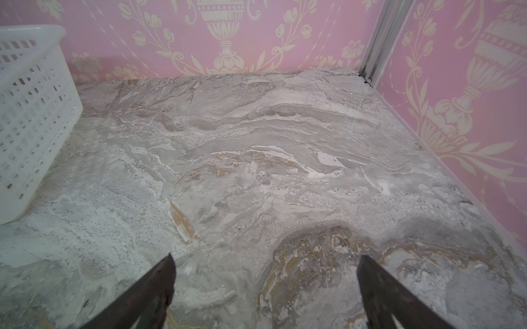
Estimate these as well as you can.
Can you tell me the distance from the gripper's fingers to the white basket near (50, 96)? Reply in plain English. The straight-line distance between the gripper tips and the white basket is 318 millimeters.
